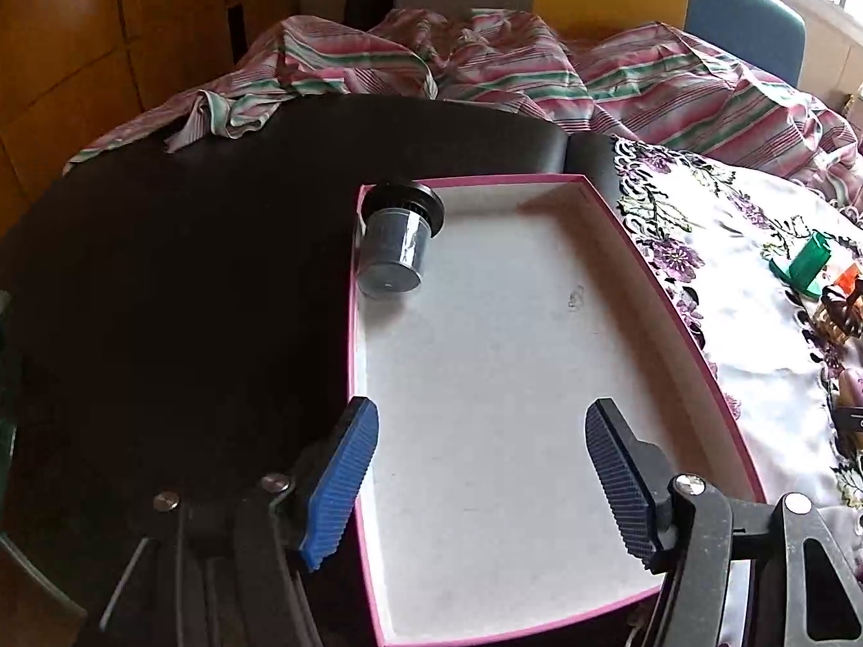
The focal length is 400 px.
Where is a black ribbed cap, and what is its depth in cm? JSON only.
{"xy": [425, 203], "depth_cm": 26.1}
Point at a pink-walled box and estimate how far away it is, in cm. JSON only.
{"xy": [667, 315], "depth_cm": 23.2}
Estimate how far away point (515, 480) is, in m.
0.185
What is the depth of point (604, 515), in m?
0.172
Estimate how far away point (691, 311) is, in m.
0.275
